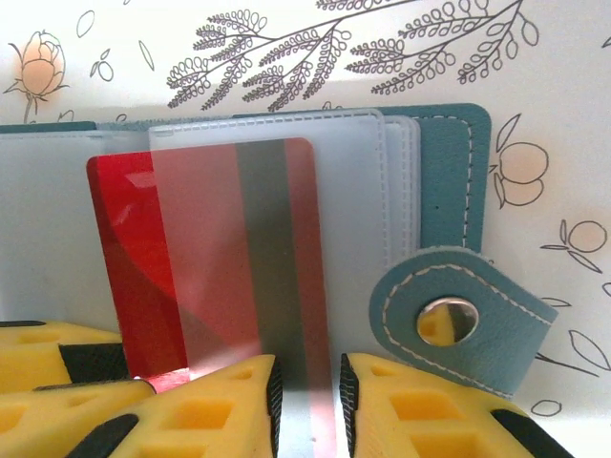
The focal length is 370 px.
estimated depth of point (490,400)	2.6 inches
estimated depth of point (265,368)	3.2 inches
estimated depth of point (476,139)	3.0 inches
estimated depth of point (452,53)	3.1 inches
